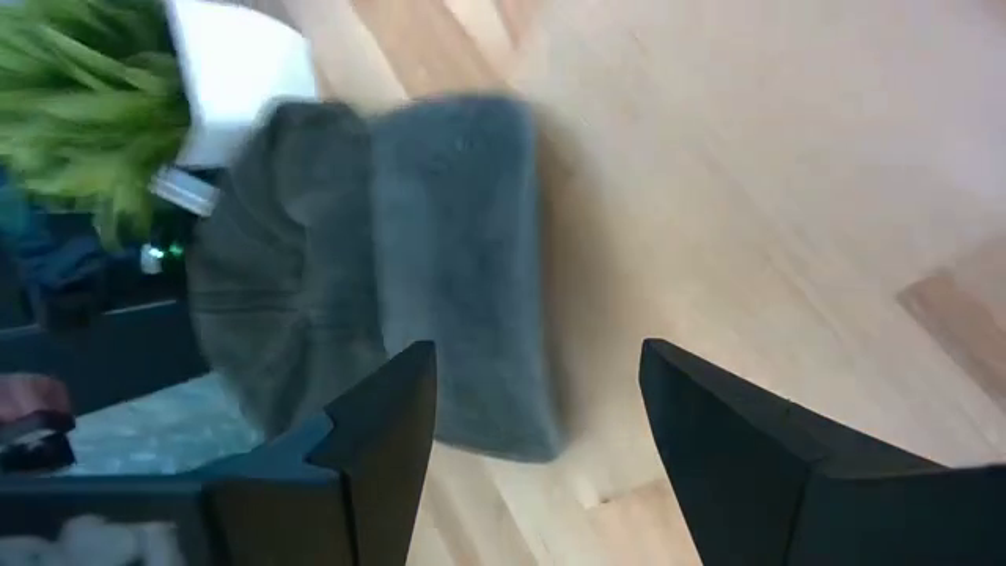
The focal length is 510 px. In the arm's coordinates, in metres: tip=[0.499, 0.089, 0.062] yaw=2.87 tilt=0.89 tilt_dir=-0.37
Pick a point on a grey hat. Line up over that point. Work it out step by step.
Grey hat: at (400, 299)
Going straight down, the gripper lands at: (700, 312)
Offset right in the image ≈ -0.097 m
Offset up in the image ≈ -0.012 m, ignoring height (the point only appears above the landing spot because of the viewpoint)
Image right, in the arm's axes = (cos(yaw), sin(yaw)) = (cos(2.87), sin(2.87)) = (-0.963, 0.268)
Image up, in the arm's axes = (-sin(yaw), cos(yaw)) = (-0.268, -0.963)
Move = offset right × image right + offset up × image up = -0.097 × (-0.963, 0.268) + (-0.012) × (-0.268, -0.963) = (0.097, -0.014) m
Goal = tip + move = (0.499, 0.089) + (0.097, -0.014) = (0.596, 0.075) m
Distance to move = √(0.097² + (-0.014)²) = 0.098 m
Already lined up (within 0.02 m)? 0.098 ≥ 0.02, so no
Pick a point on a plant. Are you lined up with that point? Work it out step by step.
Plant: at (79, 95)
Going straight down, the gripper lands at: (700, 312)
Offset right in the image ≈ -0.223 m
Offset up in the image ≈ 0.065 m
Image right, in the arm's axes = (cos(yaw), sin(yaw)) = (cos(2.87), sin(2.87)) = (-0.963, 0.268)
Image up, in the arm's axes = (-sin(yaw), cos(yaw)) = (-0.268, -0.963)
Move = offset right × image right + offset up × image up = -0.223 × (-0.963, 0.268) + 0.065 × (-0.268, -0.963) = (0.197, -0.122) m
Goal = tip + move = (0.499, 0.089) + (0.197, -0.122) = (0.696, -0.033) m
Distance to move = √(0.197² + (-0.122)²) = 0.232 m
Lined up (within 0.02 m)? 0.232 ≥ 0.02, so no
